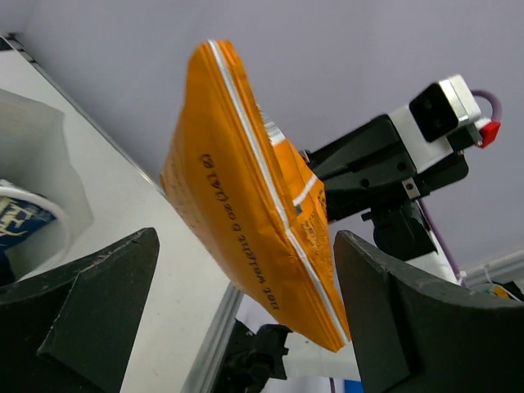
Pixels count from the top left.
Input: Compared with the jaws, is the orange bag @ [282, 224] on the left or the right?
Output: right
Input: Checking: how far is the orange bag from my camera right now (mm)?
Output: 145
